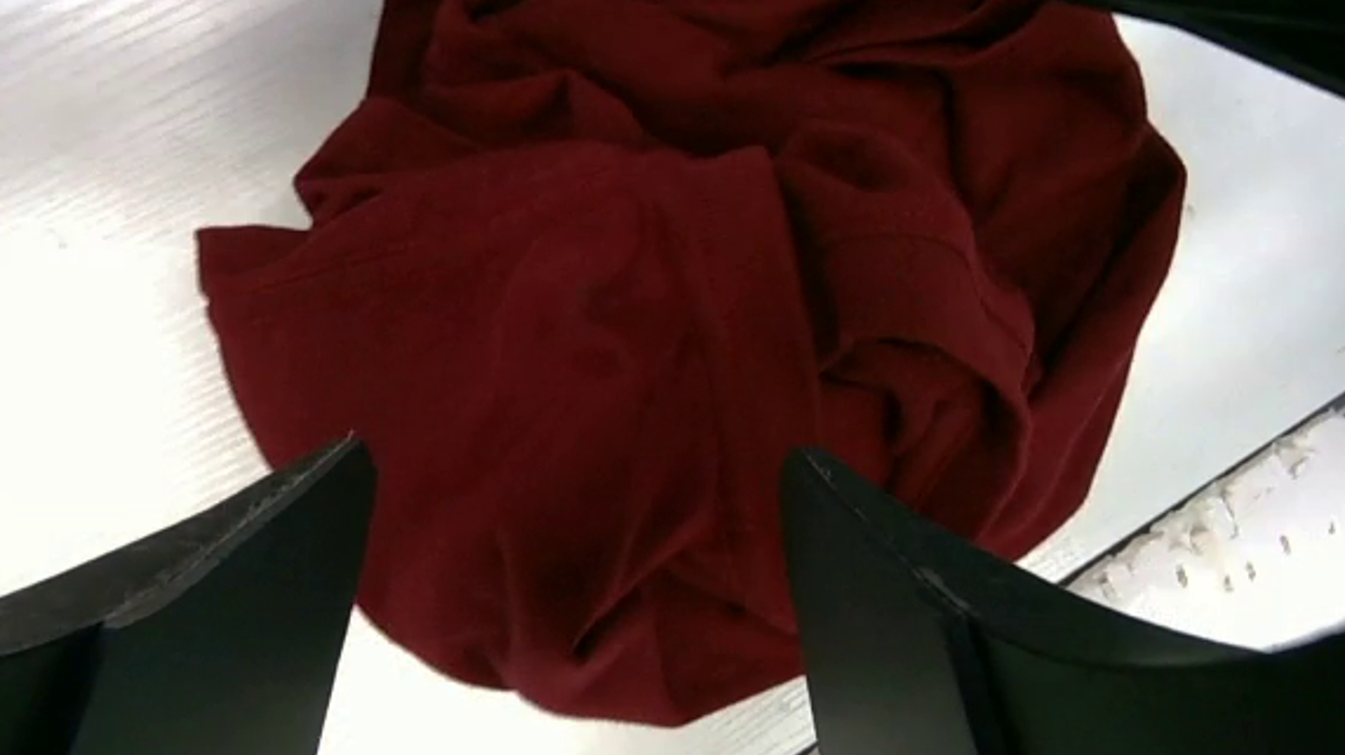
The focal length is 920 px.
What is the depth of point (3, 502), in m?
0.236
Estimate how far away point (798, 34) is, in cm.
22.6
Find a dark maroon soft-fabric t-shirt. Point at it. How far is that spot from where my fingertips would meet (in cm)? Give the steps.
Where the fingertips would meet: pixel (570, 462), depth: about 14.9 cm
Dark maroon soft-fabric t-shirt: pixel (732, 165), depth: about 18.7 cm
Forward = object depth - fingertip depth = 18.7 - 14.9 = 3.8 cm
Right of the fingertips: about 3.2 cm
Down from the fingertips: about -5.6 cm
Straight-line distance = sqrt(forward^2 + right^2 + down^2) = sqrt(3.8^2 + 3.2^2 + (-5.6)^2) = 7.5 cm
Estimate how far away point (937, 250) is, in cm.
17.7
